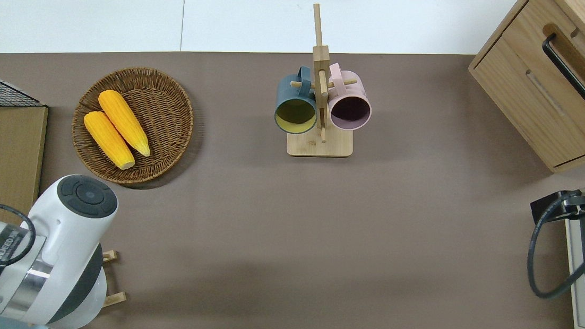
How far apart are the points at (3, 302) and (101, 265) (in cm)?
10.2
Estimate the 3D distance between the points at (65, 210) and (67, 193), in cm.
2.2
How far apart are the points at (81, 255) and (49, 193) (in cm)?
8.8
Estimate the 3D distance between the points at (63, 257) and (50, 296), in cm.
4.4
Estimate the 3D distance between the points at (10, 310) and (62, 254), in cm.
7.4
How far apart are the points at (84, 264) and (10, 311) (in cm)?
8.0
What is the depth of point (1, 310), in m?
0.405
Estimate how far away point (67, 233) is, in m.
0.436
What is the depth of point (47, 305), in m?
0.418
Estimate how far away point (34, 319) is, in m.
0.423
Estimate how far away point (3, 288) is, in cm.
39.5
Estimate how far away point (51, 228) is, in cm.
44.2
